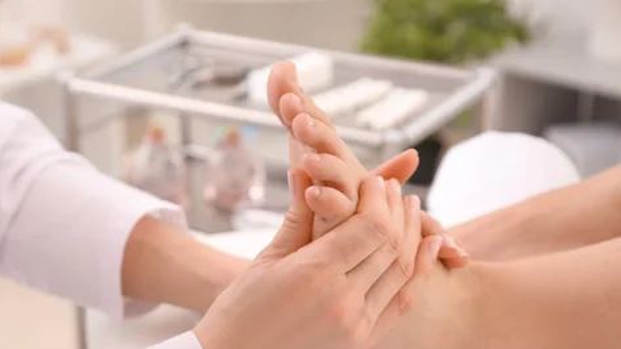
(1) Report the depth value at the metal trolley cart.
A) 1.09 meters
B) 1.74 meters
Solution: B
